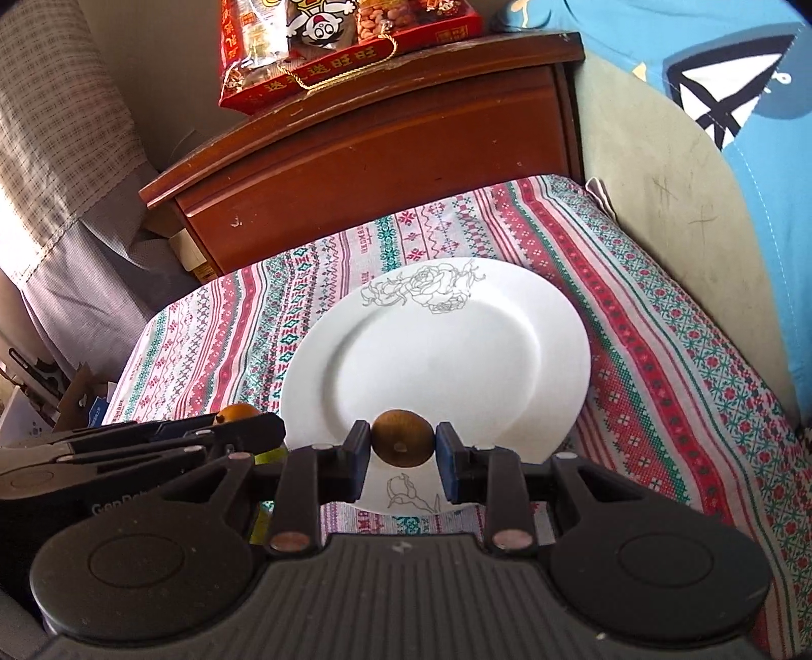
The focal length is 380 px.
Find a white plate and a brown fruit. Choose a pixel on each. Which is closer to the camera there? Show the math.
White plate: at (477, 344), depth ≈ 24.5 cm
Brown fruit: at (401, 434), depth ≈ 13.8 cm
Comparison: 13.8 < 24.5
Closer to the camera: brown fruit
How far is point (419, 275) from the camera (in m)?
0.30
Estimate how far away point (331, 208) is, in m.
0.38
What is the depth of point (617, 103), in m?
0.22
